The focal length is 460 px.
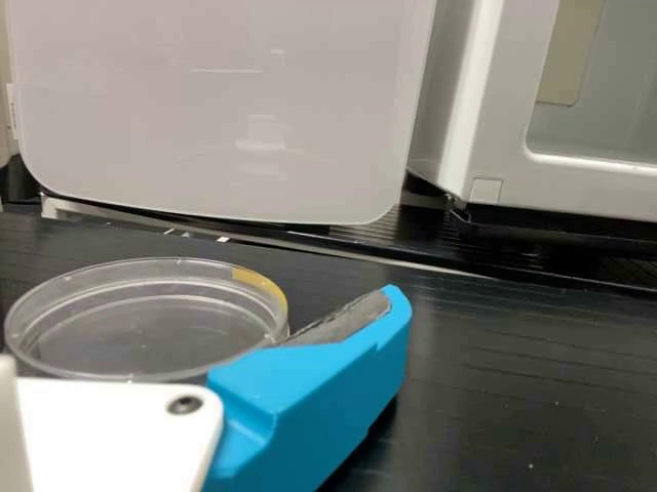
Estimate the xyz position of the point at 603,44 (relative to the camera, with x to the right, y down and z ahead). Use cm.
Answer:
(31.1, -22.7, 52.5)

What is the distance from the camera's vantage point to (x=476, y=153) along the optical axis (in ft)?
1.011

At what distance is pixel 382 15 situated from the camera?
11.05 inches

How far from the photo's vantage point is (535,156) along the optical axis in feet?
1.016

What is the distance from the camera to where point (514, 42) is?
11.02 inches

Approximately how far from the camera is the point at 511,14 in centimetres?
27.4

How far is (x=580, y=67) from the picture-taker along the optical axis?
1.754 ft

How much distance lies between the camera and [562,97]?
1.806 ft

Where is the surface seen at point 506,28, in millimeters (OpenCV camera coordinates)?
(106, -130, 277)

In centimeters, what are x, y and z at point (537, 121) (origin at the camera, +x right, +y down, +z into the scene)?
(25.1, -14.9, 55.8)

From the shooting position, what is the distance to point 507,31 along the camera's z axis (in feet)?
0.912

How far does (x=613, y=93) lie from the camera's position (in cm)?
54.2
